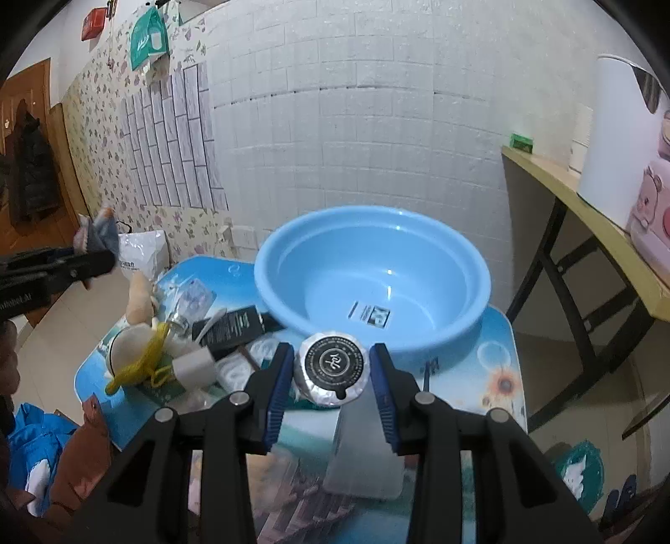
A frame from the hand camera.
<question>Tell me which of the black label at (333, 368) and the white block at (194, 368) is more distant from the lens.</question>
<answer>white block</answer>
<question>Okay, how far behind the black box at (230, 327) does the basin at (373, 276) sit in cm? Roughly is fine. Just the number.</question>
<answer>10</answer>
<question>How far away from the viewer does the white box at (364, 455) sit in cm? Roughly is fine. Just the number.</question>
<answer>17</answer>
